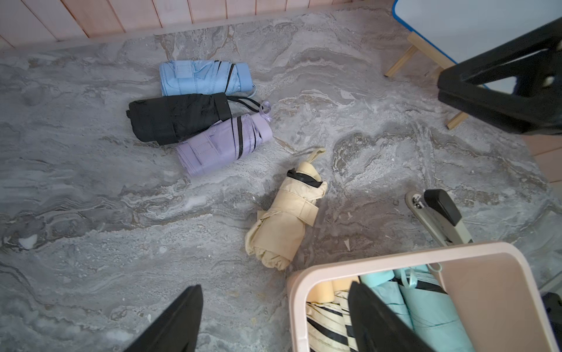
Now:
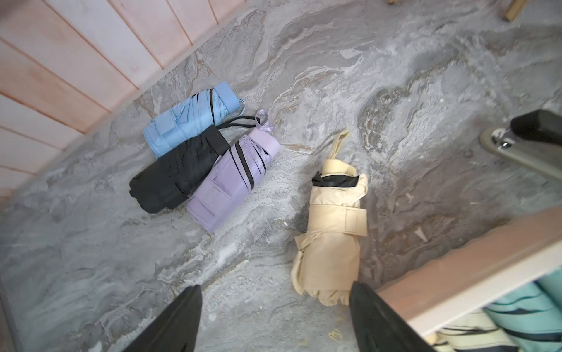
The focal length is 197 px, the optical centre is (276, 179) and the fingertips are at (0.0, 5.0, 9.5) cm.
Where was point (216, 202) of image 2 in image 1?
[207, 154]
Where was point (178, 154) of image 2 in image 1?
[185, 102]
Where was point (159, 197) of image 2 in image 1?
[153, 129]
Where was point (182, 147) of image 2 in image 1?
[191, 97]
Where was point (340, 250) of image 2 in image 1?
[291, 228]
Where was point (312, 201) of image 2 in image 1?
[282, 187]
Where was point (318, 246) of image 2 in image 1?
[276, 220]
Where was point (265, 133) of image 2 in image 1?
[265, 120]
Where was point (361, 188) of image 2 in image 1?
[320, 191]
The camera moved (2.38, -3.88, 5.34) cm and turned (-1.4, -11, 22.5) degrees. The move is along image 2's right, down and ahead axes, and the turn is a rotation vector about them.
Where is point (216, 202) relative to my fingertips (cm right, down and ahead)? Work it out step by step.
Same point in image 1: (207, 154)
Lens distortion: small, but non-square pixels can throw off triangulation
Estimated depth ≈ 26.1 cm
Right of the camera ≈ -7.9 cm
Down from the camera ≈ 2.7 cm
Offset = (right, down, depth) − fingertips = (-7.9, 2.7, 26.1) − (0.0, 5.0, 9.5) = (-7.9, -2.3, 16.6) cm
Between the fingers? no
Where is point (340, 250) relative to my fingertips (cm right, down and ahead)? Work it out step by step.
Same point in image 1: (291, 228)
Lens distortion: small
Corrected for the turn = (291, 228) rotated by (1.4, 11, -22.5) degrees = (347, 208)
Parallax in y = 208 − 250 = -42 px
Pixels from centre = 208 − 179 = 29 px
Depth = (focal length × move down − pixels from centre × move ahead) / parallax = (197 × (-3.88) − 29 × 5.34) / (-42) = (-764.36 − 154.86) / (-42) = -919.22 / (-42) = 21.9 cm
Right of the camera ≈ 7.2 cm
Down from the camera ≈ 7.3 cm
Offset = (right, down, depth) − fingertips = (7.2, 7.3, 21.9) − (0.0, 5.0, 9.5) = (7.2, 2.3, 12.4) cm
Between the fingers? no
